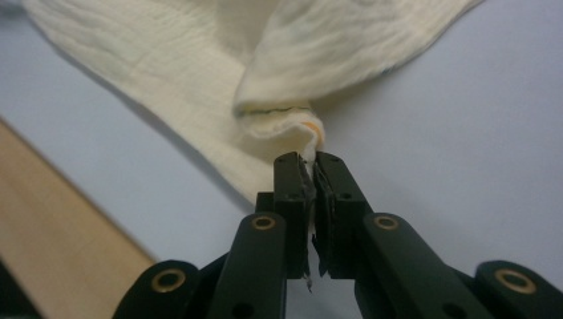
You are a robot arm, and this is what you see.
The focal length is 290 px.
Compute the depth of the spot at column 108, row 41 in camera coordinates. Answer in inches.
8.0 inches.
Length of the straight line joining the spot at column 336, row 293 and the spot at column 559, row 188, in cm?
10.9 centimetres.
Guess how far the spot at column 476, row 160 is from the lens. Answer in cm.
13.8 centimetres.
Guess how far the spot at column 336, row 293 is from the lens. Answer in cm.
12.4 centimetres.
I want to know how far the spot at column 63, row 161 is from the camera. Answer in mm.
171 millimetres.
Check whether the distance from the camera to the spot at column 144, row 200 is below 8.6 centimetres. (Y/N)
N.
